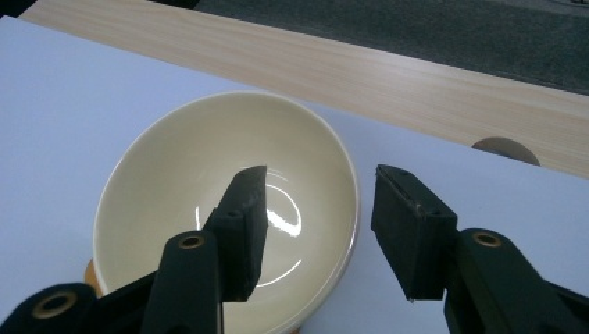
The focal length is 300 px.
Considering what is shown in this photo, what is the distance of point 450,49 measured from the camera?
3.560ft

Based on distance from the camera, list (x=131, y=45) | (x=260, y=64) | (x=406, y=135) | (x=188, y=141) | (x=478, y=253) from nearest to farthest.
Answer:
(x=478, y=253)
(x=188, y=141)
(x=406, y=135)
(x=260, y=64)
(x=131, y=45)

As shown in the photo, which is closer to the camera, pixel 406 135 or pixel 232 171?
pixel 232 171

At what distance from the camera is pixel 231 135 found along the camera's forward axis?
0.18 m

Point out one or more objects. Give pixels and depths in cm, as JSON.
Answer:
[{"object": "white mat", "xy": [68, 98], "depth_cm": 27.0}, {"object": "bowl", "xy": [175, 184], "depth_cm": 17.4}]

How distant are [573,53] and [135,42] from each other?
4.400 ft

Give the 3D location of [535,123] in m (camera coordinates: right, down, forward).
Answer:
(0.187, -0.035, 0.231)

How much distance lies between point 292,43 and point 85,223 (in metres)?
0.24

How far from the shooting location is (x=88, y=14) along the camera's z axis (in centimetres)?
35.9

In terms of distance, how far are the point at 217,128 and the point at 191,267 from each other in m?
0.12

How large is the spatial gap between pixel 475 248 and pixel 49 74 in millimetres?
369

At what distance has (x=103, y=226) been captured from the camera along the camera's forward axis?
5.40 inches

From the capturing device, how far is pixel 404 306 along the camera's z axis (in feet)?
0.55

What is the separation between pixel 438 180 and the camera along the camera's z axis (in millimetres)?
197

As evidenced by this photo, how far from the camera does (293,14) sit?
1.26 m

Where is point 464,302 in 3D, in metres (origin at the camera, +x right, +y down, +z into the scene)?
(0.037, 0.029, 0.066)

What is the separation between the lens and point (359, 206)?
0.12 metres

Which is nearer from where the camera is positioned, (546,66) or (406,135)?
(406,135)
